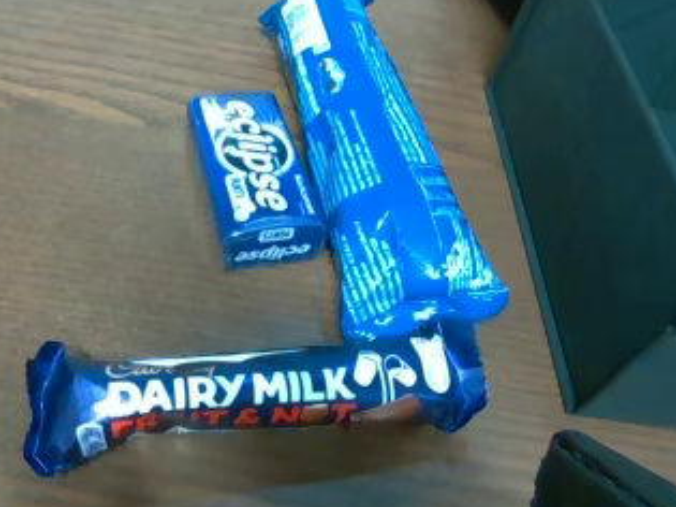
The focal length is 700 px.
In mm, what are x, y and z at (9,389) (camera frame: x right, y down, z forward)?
(-107, 45, 214)

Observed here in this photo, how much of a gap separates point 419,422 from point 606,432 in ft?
0.217

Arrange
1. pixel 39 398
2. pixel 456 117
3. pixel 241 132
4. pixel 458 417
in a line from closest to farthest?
pixel 39 398, pixel 458 417, pixel 241 132, pixel 456 117

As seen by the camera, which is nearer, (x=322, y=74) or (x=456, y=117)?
(x=322, y=74)

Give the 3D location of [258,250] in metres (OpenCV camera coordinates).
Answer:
(-0.030, -0.001, 0.259)

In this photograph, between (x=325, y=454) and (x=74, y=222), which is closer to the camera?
(x=325, y=454)

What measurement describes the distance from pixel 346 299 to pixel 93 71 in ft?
0.558

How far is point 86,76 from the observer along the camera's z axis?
31.1 centimetres

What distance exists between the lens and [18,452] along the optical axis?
204 mm

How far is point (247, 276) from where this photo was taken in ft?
0.866

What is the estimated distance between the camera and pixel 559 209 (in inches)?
11.44

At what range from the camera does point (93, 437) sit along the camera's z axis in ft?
0.630

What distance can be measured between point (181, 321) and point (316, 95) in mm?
108

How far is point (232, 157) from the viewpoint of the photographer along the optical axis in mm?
266

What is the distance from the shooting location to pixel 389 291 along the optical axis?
0.782ft

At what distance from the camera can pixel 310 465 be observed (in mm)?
226

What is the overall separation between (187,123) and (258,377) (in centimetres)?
14.1

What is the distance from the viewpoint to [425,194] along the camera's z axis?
255 millimetres

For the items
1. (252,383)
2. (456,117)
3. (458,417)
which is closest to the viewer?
(252,383)

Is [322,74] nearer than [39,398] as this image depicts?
No

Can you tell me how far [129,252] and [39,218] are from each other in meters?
0.039

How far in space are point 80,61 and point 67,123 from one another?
0.146 feet

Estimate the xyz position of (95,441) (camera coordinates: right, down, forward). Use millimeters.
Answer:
(-69, 54, 193)
